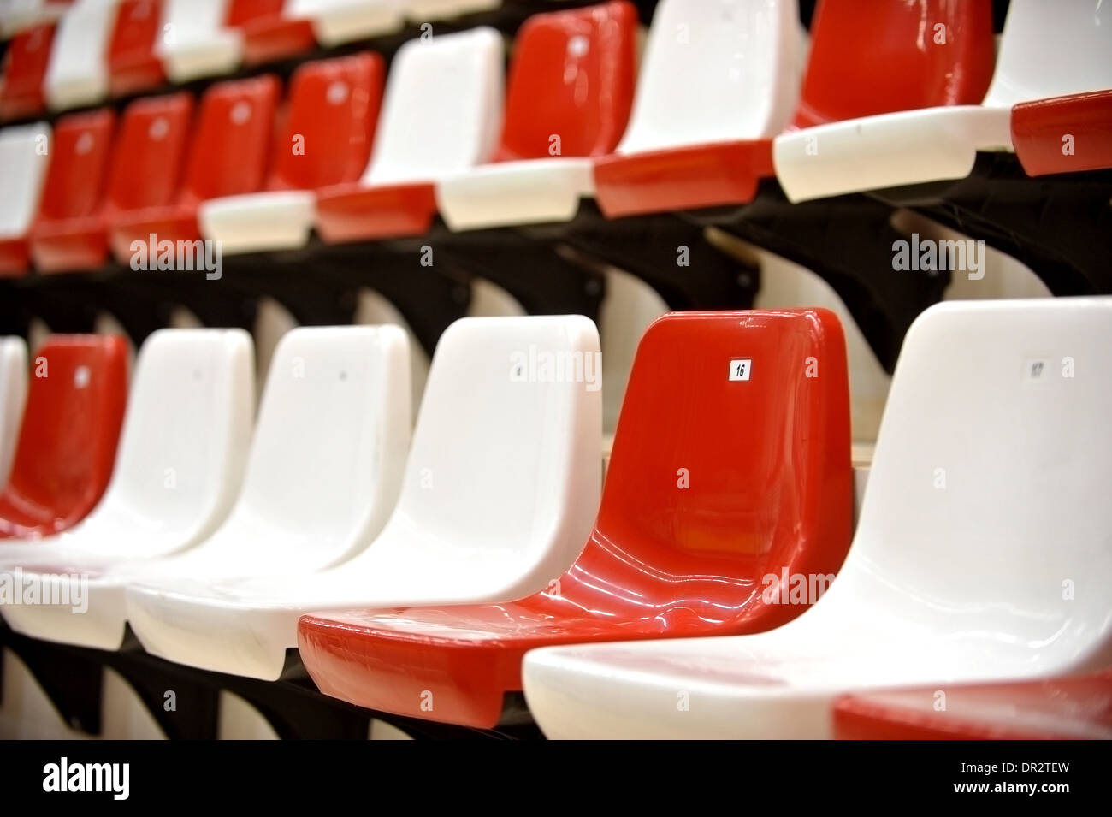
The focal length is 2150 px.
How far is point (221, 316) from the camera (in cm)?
359.7
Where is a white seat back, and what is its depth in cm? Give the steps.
Position in the image: (177, 445)
Opposite edges: (133, 556), (223, 329)
Size in the image = √((223 - 133)² + (556 - 329)²) = 244 px
Physical size ≈ 31.9 cm
Distance = focal length · physical size / size in the image = 2150 · 31.9 / 244 = 281.1 cm
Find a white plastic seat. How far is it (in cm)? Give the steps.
Position in the image: (445, 512)
Opposite edges: (185, 663), (599, 389)
Size in the image = √((599 - 185)² + (663 - 389)²) = 496 px
Physical size ≈ 53.9 cm
Distance = focal length · physical size / size in the image = 2150 · 53.9 / 496 = 233.6 cm
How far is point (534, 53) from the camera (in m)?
3.134
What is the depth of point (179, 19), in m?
4.169
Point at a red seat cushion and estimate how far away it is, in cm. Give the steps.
Position in the image: (654, 523)
Opposite edges: (360, 705), (845, 385)
Size in the image = √((845 - 360)² + (705 - 385)²) = 581 px
Physical size ≈ 57.7 cm
Distance = focal length · physical size / size in the image = 2150 · 57.7 / 581 = 213.5 cm
